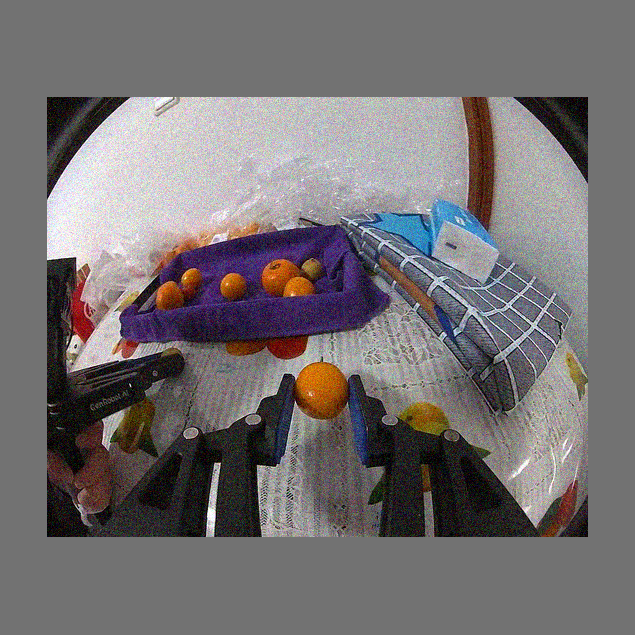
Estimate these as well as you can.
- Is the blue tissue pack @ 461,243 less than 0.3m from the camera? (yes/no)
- yes
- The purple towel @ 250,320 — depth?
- The purple towel @ 250,320 sits about 0.181m away.
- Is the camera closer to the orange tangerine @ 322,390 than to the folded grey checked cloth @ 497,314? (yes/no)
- yes
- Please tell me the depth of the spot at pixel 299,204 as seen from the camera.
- 0.381m.
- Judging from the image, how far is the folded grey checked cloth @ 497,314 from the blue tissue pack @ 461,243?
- About 0.097m.
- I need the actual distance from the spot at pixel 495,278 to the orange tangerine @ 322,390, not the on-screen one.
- I'd say 0.287m.
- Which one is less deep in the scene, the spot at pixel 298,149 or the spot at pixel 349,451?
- The spot at pixel 349,451 is closer to the camera.
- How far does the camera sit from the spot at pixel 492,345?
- 0.110m or so.
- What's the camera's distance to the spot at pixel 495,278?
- About 0.211m.
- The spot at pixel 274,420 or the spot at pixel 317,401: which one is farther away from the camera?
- It would be the spot at pixel 317,401.
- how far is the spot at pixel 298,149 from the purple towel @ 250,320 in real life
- They're about 0.433m apart.
